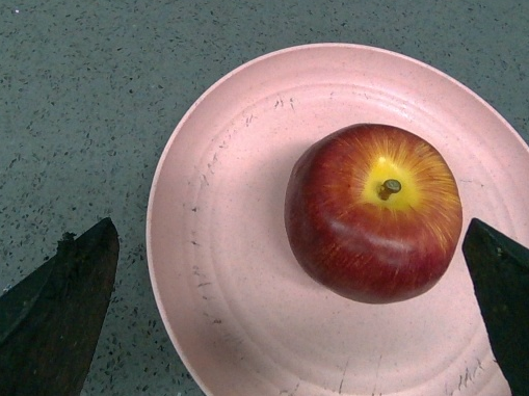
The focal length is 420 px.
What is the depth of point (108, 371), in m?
0.195
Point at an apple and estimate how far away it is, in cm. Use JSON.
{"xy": [374, 216], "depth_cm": 16.2}
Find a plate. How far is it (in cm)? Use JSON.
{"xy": [256, 331], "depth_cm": 20.4}
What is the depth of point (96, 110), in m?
0.255
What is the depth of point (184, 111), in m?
0.262
